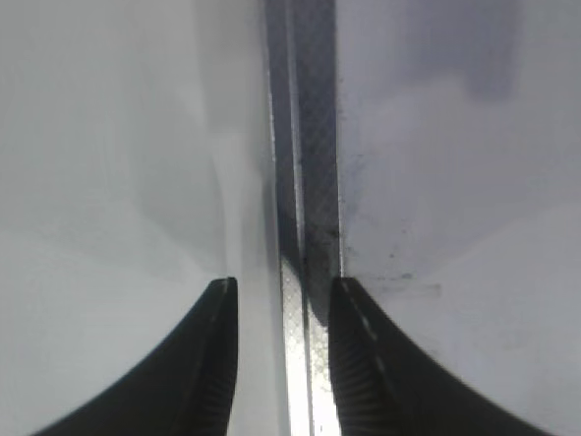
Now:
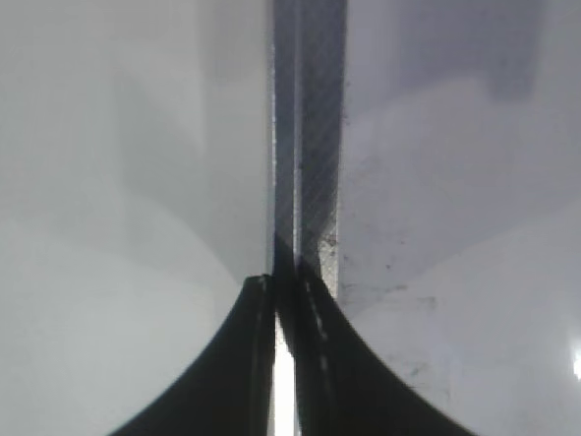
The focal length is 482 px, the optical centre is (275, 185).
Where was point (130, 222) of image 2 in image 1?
[142, 223]
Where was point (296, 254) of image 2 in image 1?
[301, 247]
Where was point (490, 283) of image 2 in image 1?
[494, 269]
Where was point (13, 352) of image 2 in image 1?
[35, 353]
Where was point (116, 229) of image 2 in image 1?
[129, 230]
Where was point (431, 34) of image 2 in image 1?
[421, 29]
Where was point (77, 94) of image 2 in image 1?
[87, 103]
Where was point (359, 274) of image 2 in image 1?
[364, 264]
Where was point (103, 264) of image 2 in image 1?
[118, 264]
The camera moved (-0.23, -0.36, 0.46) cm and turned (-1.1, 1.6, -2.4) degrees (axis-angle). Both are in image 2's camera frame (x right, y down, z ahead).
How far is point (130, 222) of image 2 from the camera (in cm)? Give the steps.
In image 1: (142, 223)
Lens distortion: small
Without the rotation = (142, 223) rotated by (1.1, -1.6, 2.4) degrees = (126, 208)
Parallax in y = 208 - 222 = -14 px
Pixels from centre = 208 - 185 = 23 px
Depth = (focal length * move down - pixels from centre * move ahead) / parallax = (482 * (-0.36) - 23 * 0.46) / (-14) = (-173.52 - 10.58) / (-14) = -184.1 / (-14) = 13.2 cm
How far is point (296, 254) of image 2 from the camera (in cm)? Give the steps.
In image 1: (301, 247)
Lens distortion: small
Without the rotation = (301, 247) rotated by (1.1, -1.6, 2.4) degrees = (285, 238)
Parallax in y = 238 - 254 = -16 px
Pixels from centre = 238 - 185 = 53 px
Depth = (focal length * move down - pixels from centre * move ahead) / parallax = (482 * (-0.36) - 53 * 0.46) / (-16) = (-173.52 - 24.38) / (-16) = -197.9 / (-16) = 12.4 cm
